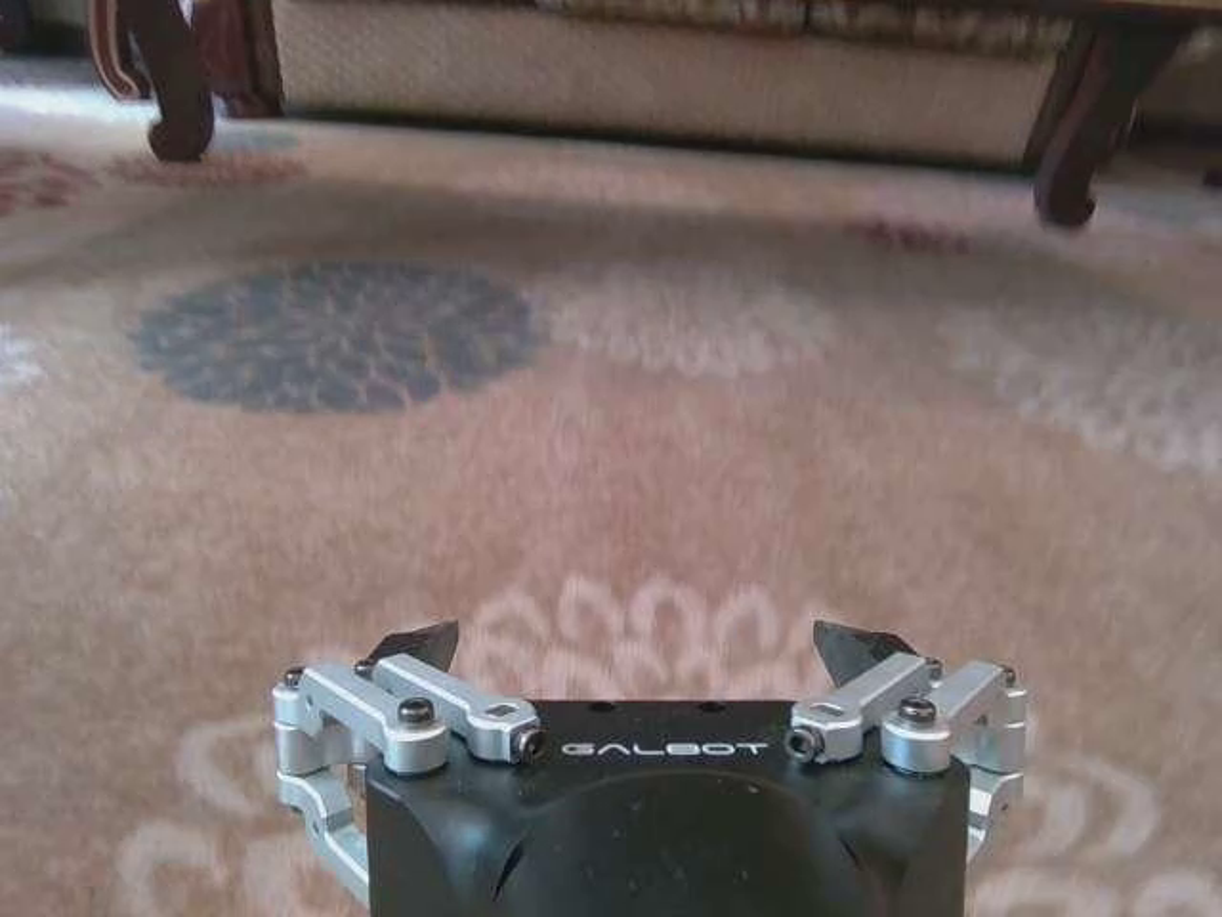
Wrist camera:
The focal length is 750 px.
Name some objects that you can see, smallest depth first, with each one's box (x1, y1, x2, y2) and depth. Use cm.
dark wooden table: [90, 0, 1222, 227], 111.2 cm
beige upholstered sofa: [193, 0, 1075, 164], 152.0 cm

